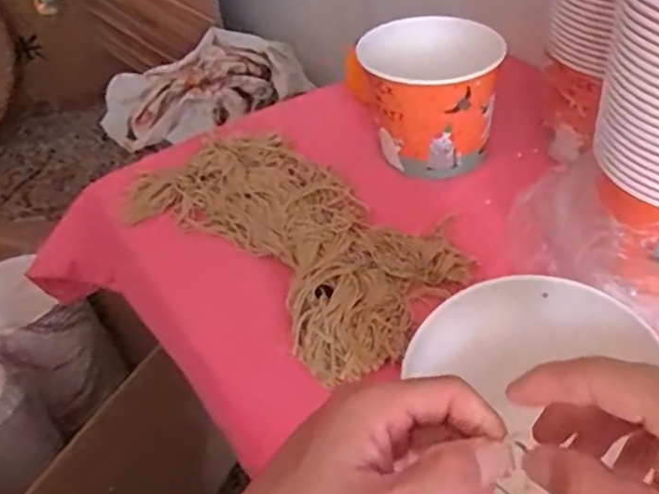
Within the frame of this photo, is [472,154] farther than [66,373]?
No

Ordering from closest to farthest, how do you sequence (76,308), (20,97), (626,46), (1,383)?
(626,46) < (1,383) < (76,308) < (20,97)

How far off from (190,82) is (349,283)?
0.89m

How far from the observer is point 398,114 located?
701 millimetres

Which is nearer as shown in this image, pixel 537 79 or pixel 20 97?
pixel 537 79

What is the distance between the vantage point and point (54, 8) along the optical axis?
2337 mm

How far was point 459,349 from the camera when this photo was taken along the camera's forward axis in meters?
0.43

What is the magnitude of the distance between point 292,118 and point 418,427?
64.0cm

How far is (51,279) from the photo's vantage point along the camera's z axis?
850 mm

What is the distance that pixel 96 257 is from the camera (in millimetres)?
832

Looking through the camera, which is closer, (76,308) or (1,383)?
(1,383)

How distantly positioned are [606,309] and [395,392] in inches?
8.29

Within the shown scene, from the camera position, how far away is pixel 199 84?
135.8 centimetres

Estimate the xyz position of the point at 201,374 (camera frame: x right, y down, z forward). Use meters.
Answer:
(-0.135, 0.142, 0.818)

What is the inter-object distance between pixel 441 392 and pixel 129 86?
1.30m

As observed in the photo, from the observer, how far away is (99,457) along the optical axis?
900 millimetres

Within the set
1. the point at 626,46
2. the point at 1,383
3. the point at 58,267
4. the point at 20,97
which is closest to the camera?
the point at 626,46

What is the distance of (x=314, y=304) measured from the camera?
58.1 cm

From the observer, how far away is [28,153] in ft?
8.40

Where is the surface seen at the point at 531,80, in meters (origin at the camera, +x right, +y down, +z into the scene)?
(0.241, -0.198, 0.741)

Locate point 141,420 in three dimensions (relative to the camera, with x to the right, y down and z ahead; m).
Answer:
(-0.220, 0.212, 0.910)

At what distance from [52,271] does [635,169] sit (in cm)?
65.4

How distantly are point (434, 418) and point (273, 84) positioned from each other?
1098mm
